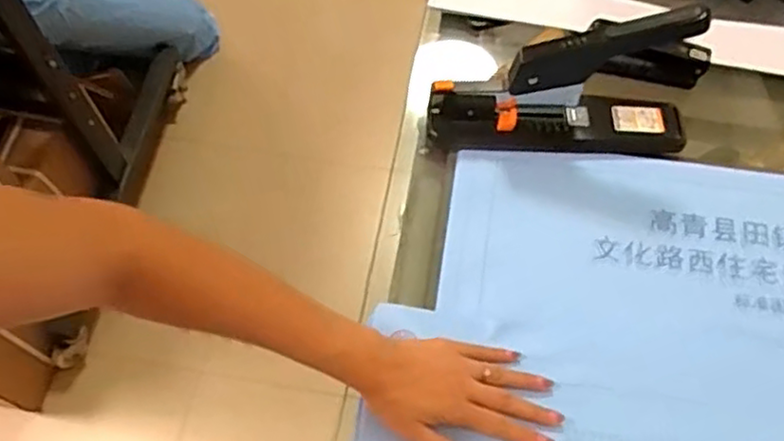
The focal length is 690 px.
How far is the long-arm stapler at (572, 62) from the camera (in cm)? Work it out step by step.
Edge pixels: (426, 112), (679, 112)
Physical size ~ 26.1 cm
Apparent size = 679 - 426 = 253 px
Depth = focal length * physical size / apparent size = 690 * 26.1 / 253 = 71.2 cm
